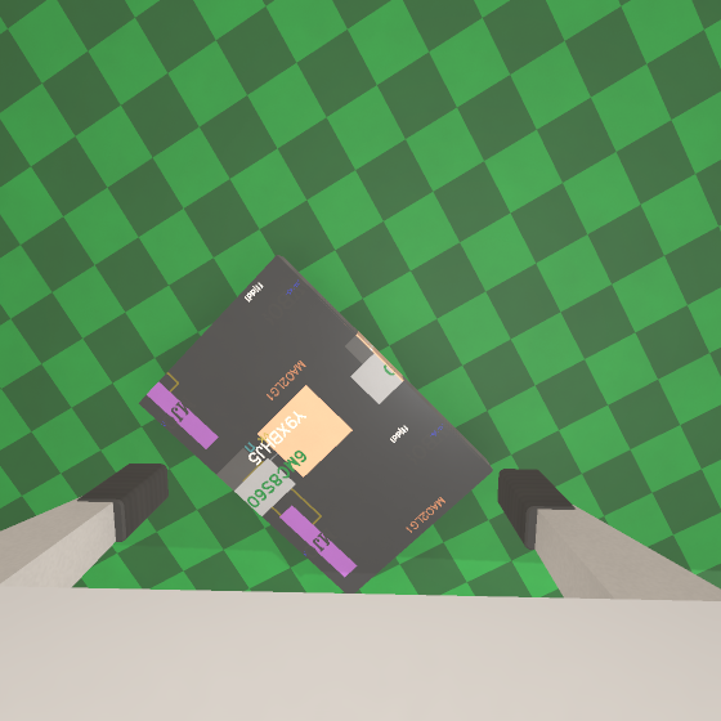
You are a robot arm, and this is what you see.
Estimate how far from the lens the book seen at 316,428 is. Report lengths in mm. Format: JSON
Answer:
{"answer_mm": 329}
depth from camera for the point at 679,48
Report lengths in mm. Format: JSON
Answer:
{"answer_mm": 301}
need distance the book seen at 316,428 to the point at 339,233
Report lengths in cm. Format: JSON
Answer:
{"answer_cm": 15}
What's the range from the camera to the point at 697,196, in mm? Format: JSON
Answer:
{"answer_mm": 316}
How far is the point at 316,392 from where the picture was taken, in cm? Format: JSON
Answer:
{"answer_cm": 32}
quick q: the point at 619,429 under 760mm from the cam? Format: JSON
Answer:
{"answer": true}
